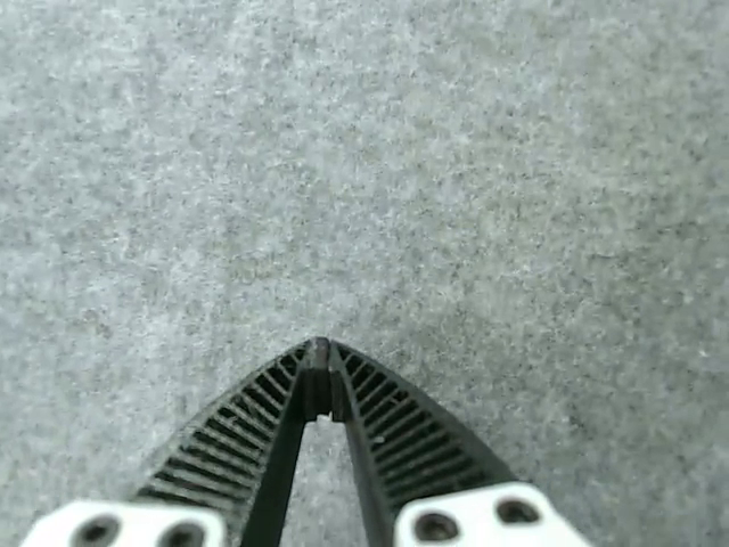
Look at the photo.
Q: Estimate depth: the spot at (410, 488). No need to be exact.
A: Around 80 mm.
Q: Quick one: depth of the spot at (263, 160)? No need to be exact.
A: Around 156 mm.
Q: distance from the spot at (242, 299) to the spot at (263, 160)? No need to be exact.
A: Around 42 mm.
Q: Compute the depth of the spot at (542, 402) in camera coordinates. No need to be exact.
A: 135 mm or so.
